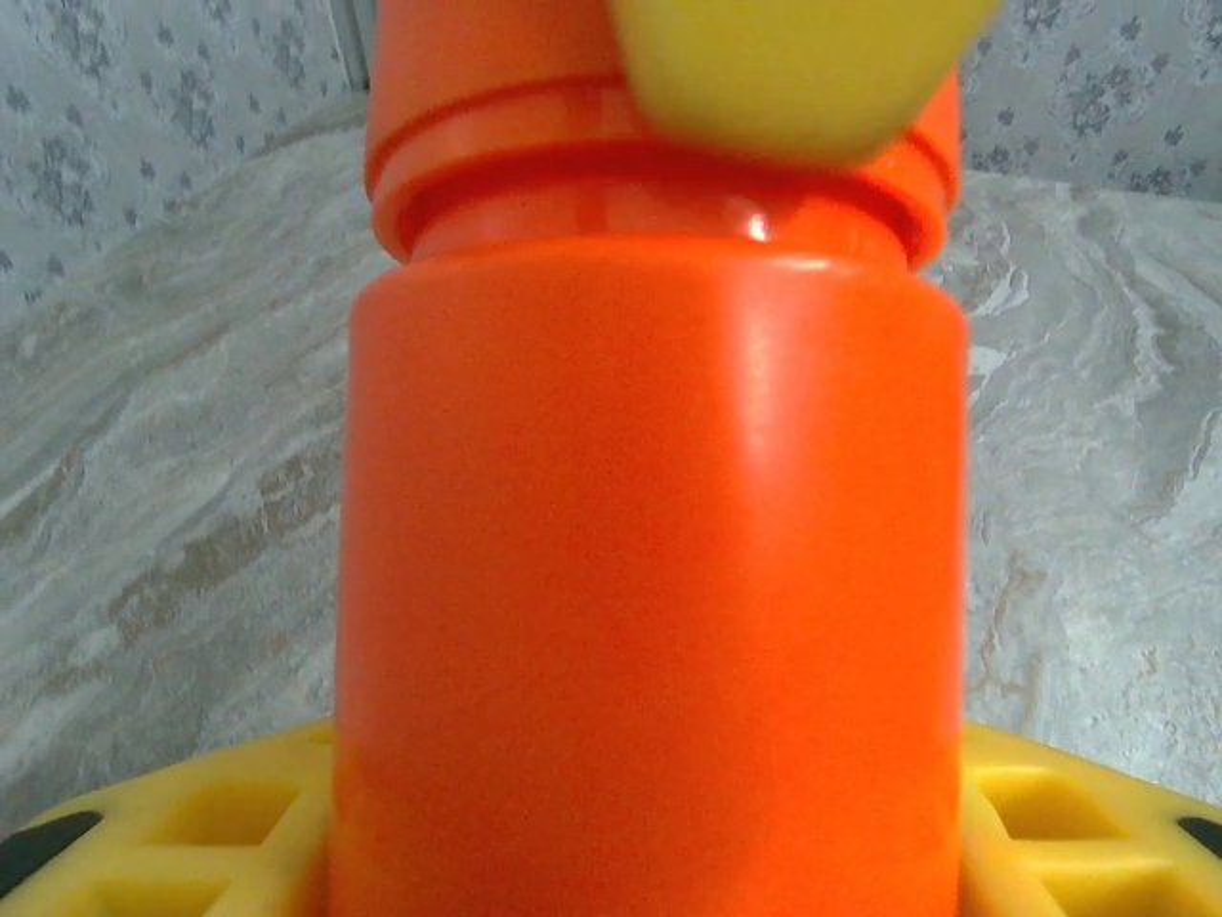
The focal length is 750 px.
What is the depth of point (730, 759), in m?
0.047
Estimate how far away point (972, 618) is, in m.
0.274
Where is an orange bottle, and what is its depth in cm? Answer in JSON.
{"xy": [652, 574], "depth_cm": 4.7}
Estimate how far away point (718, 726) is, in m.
0.047
